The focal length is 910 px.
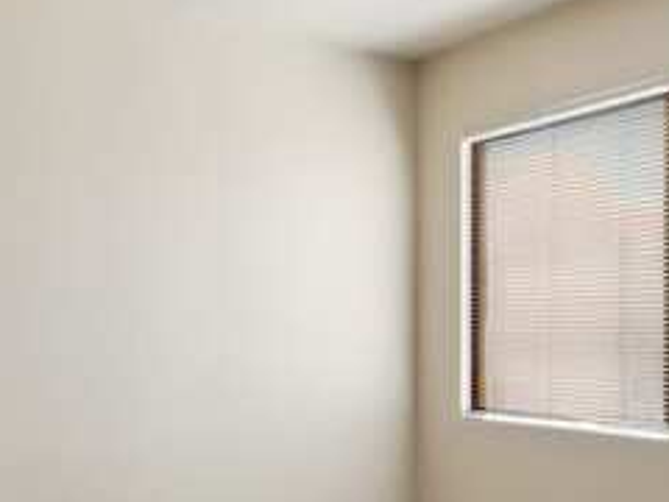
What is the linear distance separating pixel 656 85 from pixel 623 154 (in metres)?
0.27

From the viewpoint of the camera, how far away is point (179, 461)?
10.7 ft

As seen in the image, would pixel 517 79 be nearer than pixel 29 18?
No

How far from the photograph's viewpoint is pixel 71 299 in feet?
9.98

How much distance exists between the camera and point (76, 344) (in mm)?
3043

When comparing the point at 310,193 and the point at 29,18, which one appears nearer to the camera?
the point at 29,18

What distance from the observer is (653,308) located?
3.18 m

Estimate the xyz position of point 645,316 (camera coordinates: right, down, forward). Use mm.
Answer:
(1033, 232, 3205)

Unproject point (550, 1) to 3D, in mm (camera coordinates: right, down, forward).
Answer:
(750, -876, 3451)

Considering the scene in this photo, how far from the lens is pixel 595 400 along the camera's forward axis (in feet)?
11.0

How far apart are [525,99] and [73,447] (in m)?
2.10

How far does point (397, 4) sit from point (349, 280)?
1092 mm

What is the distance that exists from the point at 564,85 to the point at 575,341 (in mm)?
926

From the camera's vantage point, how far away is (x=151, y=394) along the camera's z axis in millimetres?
3215

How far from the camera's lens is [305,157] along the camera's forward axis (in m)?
3.72

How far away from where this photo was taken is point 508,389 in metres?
3.67

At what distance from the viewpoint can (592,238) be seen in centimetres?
341

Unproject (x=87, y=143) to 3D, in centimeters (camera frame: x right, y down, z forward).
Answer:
(-86, -37, 312)

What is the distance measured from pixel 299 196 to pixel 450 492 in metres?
1.37

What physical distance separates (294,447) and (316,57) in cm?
158
